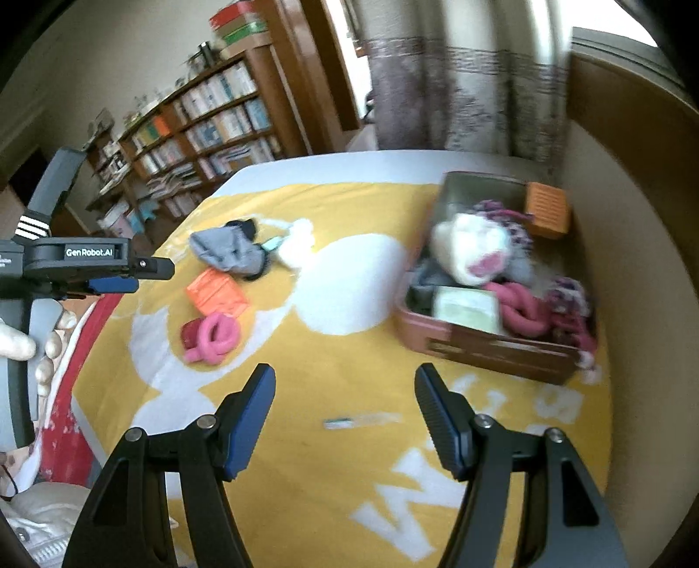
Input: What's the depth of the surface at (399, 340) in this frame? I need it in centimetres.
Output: 24.4cm
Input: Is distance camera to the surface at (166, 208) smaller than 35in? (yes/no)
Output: no
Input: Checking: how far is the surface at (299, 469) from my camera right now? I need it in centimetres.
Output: 18.6cm
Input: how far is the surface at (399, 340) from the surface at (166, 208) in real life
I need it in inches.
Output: 107.0in
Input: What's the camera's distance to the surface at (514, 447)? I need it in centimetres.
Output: 6.2cm
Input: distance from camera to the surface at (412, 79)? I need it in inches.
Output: 17.1in
